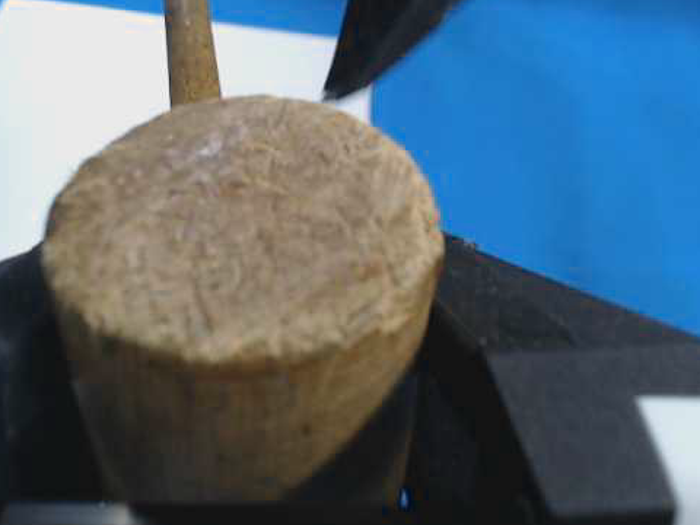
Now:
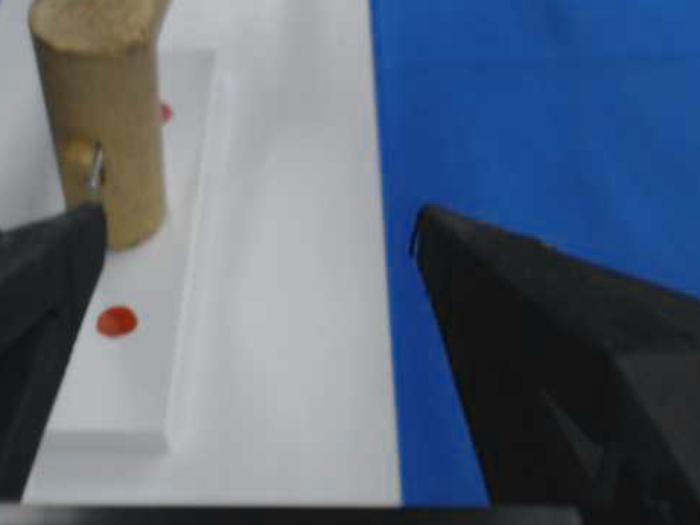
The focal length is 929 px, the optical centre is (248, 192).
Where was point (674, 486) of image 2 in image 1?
on the gripper
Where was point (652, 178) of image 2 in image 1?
hidden
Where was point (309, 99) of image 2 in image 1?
hidden
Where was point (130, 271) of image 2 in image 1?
out of view
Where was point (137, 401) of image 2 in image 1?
out of view
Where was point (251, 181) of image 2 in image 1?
hidden
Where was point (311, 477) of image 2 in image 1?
out of view
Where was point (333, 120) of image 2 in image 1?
hidden
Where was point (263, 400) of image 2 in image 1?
out of view
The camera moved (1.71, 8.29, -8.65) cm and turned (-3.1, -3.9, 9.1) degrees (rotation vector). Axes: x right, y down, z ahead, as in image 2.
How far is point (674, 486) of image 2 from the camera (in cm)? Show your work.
Match in image 1: it moves with the camera, so can't triangulate
Estimated depth ≈ 8.7 cm
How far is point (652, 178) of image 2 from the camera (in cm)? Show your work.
Match in image 1: hidden, so can't triangulate
Estimated depth ≈ 43.3 cm
